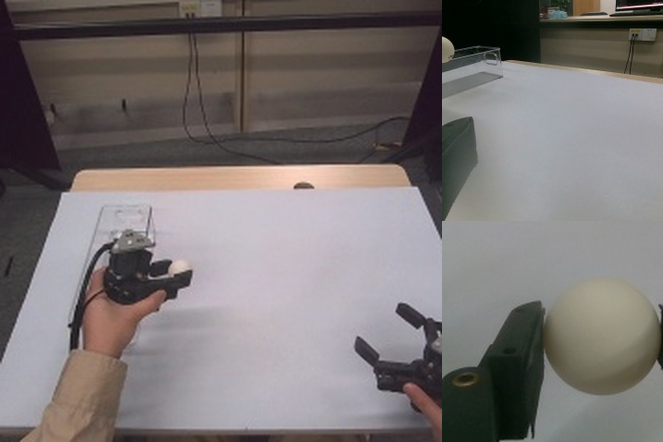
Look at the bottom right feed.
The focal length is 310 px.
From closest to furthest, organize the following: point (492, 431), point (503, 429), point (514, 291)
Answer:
point (492, 431) → point (503, 429) → point (514, 291)

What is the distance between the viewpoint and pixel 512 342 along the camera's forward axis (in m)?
0.081

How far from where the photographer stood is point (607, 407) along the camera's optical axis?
20.5 centimetres

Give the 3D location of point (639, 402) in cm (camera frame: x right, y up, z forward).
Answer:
(5.9, -4.8, 20.9)

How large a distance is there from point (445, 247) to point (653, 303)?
7.10 inches

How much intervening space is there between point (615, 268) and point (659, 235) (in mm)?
72

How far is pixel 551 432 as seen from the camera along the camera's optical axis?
194 millimetres

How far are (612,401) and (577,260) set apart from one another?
127 millimetres

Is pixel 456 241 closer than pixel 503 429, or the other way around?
pixel 503 429

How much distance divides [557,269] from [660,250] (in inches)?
4.25

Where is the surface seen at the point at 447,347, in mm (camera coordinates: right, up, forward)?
(-71, -10, 213)

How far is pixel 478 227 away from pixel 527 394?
22.9 cm

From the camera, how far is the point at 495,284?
0.799ft

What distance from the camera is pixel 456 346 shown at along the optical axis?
215 mm

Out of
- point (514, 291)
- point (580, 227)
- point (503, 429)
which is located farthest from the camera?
point (580, 227)

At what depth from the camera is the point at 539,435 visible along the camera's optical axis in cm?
19.2

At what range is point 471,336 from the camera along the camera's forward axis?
219 millimetres

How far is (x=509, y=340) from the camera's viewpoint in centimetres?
8.1

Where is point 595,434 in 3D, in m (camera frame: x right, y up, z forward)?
(0.027, -0.064, 0.196)

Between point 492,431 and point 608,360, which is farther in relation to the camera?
point 608,360

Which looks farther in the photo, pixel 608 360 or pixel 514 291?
pixel 514 291

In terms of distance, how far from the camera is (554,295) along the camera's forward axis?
246mm

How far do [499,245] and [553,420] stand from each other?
15.3 cm
